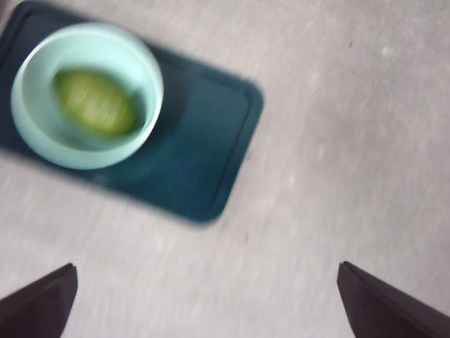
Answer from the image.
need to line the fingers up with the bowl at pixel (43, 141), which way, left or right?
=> left
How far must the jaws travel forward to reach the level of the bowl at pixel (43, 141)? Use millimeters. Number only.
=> 195
